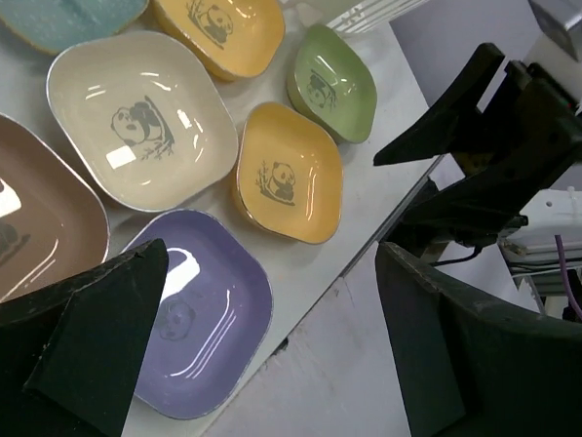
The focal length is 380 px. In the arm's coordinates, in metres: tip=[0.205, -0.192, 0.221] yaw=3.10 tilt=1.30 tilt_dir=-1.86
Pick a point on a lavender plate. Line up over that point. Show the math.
Lavender plate: at (213, 317)
Spot straight below the gripper: (107, 291)
Error right in the picture ≈ 0.098 m
Error up in the picture ≈ -0.017 m
Picture right, in the arm's axes = (cos(yaw), sin(yaw)) = (cos(3.10), sin(3.10)) = (-0.999, 0.042)
Picture up, in the arm's axes = (-sin(yaw), cos(yaw)) = (-0.042, -0.999)
Move = error right × picture right + error up × picture up = 0.098 × (-0.999, 0.042) + (-0.017) × (-0.042, -0.999) = (-0.097, 0.021) m
Goal = tip + move = (0.205, -0.192) + (-0.097, 0.021) = (0.108, -0.171) m
Distance to move = √((-0.097)² + 0.021²) = 0.099 m
Lined up before moving (within 0.02 m)? 0.099 ≥ 0.02, so no
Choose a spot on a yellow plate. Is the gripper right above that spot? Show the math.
Yellow plate: at (219, 12)
Spot straight below the gripper: (107, 291)
Error right in the picture ≈ 0.072 m
Error up in the picture ≈ 0.311 m
Picture right, in the arm's axes = (cos(yaw), sin(yaw)) = (cos(3.10), sin(3.10)) = (-0.999, 0.042)
Picture up, in the arm's axes = (-sin(yaw), cos(yaw)) = (-0.042, -0.999)
Move = error right × picture right + error up × picture up = 0.072 × (-0.999, 0.042) + 0.311 × (-0.042, -0.999) = (-0.085, -0.308) m
Goal = tip + move = (0.205, -0.192) + (-0.085, -0.308) = (0.120, -0.500) m
Distance to move = √((-0.085)² + (-0.308)²) = 0.320 m
Lined up (within 0.02 m)? 0.320 ≥ 0.02, so no
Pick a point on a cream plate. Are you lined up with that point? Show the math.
Cream plate: at (137, 105)
Spot straight below the gripper: (107, 291)
Error right in the picture ≈ 0.002 m
Error up in the picture ≈ 0.164 m
Picture right, in the arm's axes = (cos(yaw), sin(yaw)) = (cos(3.10), sin(3.10)) = (-0.999, 0.042)
Picture up, in the arm's axes = (-sin(yaw), cos(yaw)) = (-0.042, -0.999)
Move = error right × picture right + error up × picture up = 0.002 × (-0.999, 0.042) + 0.164 × (-0.042, -0.999) = (-0.009, -0.164) m
Goal = tip + move = (0.205, -0.192) + (-0.009, -0.164) = (0.196, -0.356) m
Distance to move = √((-0.009)² + (-0.164)²) = 0.164 m
Lined up (within 0.02 m)? 0.164 ≥ 0.02, so no
